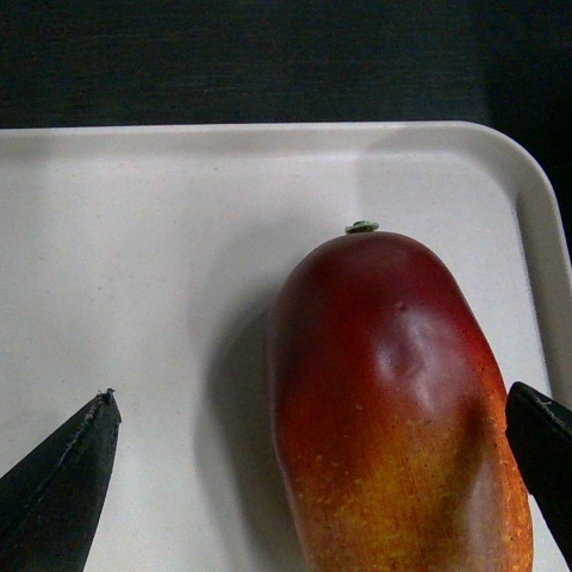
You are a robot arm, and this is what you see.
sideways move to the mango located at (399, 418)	0.8 in to the right
